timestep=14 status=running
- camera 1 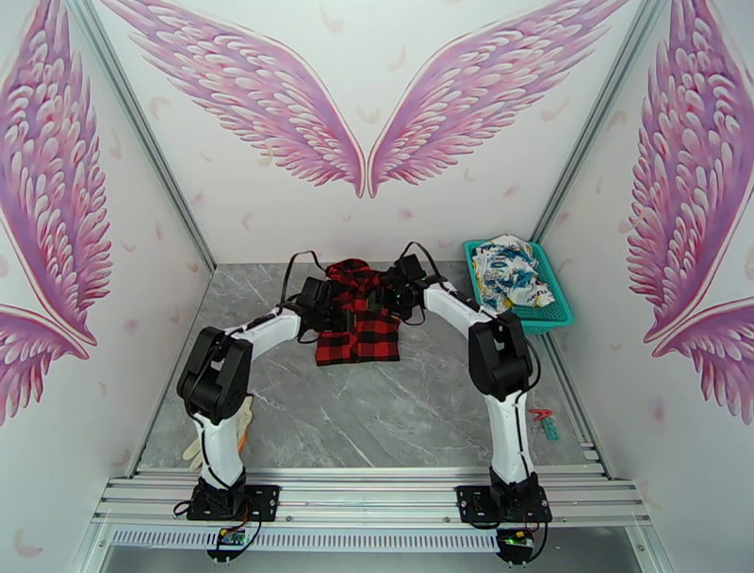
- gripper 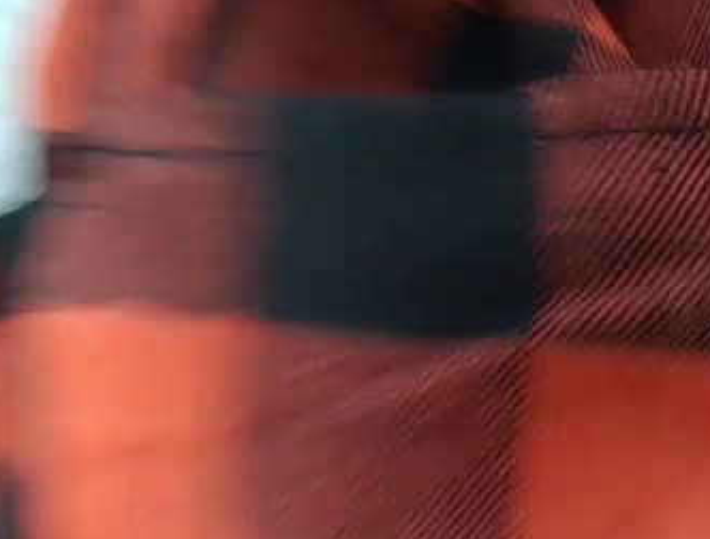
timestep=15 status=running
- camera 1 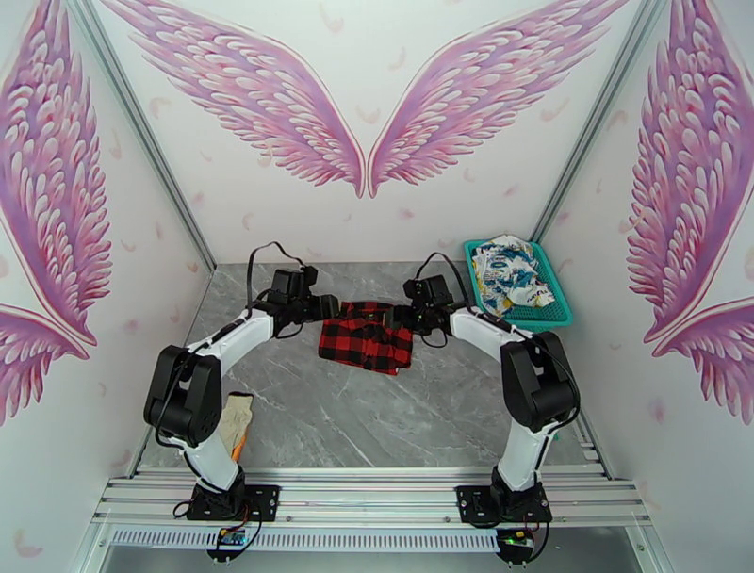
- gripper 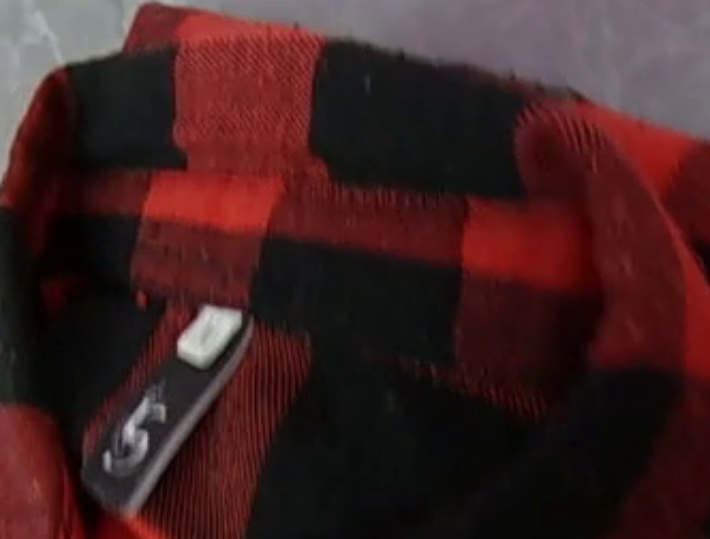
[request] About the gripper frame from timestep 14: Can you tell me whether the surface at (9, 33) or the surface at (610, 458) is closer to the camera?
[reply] the surface at (610, 458)
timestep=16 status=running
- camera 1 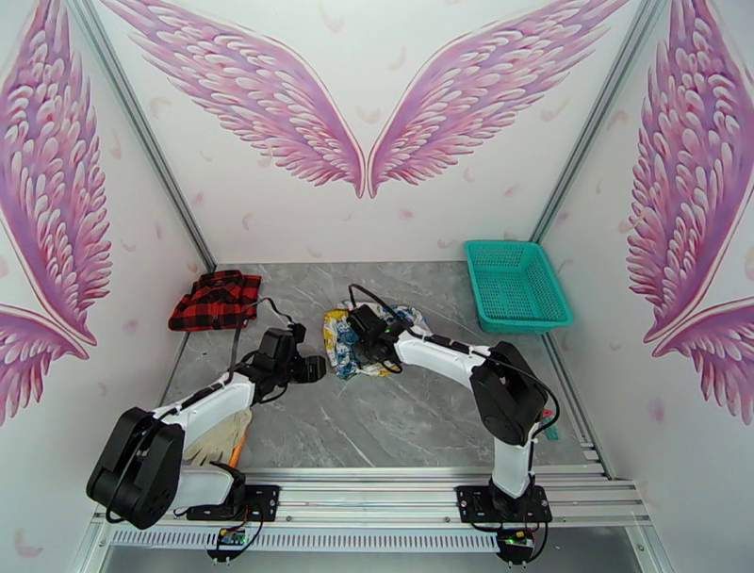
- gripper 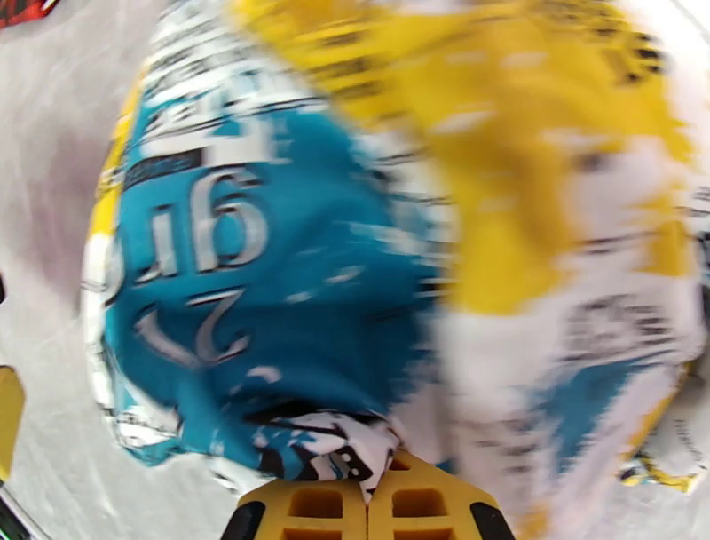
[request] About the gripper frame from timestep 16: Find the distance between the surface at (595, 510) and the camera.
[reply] 15.2 centimeters
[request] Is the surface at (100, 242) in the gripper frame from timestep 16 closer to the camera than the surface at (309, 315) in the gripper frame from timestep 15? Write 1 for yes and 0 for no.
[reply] 1
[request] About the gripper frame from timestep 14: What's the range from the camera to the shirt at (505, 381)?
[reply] 11.6 centimeters
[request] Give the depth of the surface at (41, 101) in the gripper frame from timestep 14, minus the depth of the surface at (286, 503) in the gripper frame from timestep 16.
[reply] 15.8 centimeters
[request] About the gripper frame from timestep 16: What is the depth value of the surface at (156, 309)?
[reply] 8.8 centimeters
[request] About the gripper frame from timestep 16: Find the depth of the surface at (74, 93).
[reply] 16.1 centimeters
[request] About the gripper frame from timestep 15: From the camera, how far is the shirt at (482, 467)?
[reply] 11.6 centimeters
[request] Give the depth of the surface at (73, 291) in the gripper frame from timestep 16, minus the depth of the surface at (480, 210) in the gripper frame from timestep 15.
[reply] 3.8 centimeters
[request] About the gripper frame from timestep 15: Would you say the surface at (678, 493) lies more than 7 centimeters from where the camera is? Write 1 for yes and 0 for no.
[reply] 1
